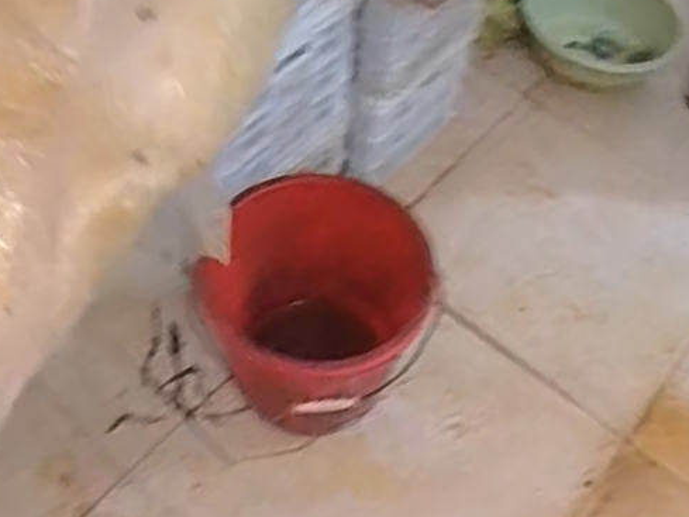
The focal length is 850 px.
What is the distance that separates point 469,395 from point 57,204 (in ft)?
4.359

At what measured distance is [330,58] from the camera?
139.6cm

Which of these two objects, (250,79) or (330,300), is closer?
(250,79)

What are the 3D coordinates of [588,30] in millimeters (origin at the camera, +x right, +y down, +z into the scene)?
(627, -587, 2148)

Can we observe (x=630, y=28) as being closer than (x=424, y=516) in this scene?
No

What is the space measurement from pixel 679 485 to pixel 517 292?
0.471 metres

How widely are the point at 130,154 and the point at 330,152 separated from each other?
1.280 m

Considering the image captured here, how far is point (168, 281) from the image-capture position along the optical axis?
1.579m

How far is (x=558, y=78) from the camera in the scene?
2.130 m

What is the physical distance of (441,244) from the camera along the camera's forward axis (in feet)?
5.818

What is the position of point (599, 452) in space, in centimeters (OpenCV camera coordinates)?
(45.5, 34.6, 152.6)

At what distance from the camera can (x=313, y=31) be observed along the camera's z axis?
129.2 centimetres

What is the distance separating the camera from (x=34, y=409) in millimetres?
1508

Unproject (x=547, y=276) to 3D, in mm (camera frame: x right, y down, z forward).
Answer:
(423, 38, 1769)

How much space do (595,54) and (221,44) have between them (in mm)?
1966

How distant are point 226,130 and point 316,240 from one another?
117.3cm

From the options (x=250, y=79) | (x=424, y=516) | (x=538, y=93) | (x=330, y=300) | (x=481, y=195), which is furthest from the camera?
(x=538, y=93)

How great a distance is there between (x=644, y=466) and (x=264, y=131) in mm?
887

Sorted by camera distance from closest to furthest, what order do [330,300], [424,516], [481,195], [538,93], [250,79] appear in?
[250,79] → [424,516] → [330,300] → [481,195] → [538,93]

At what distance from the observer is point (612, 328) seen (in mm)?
1695

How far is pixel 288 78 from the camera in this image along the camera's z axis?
132.3 cm

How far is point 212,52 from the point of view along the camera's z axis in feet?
1.162

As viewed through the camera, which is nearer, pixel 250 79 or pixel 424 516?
pixel 250 79
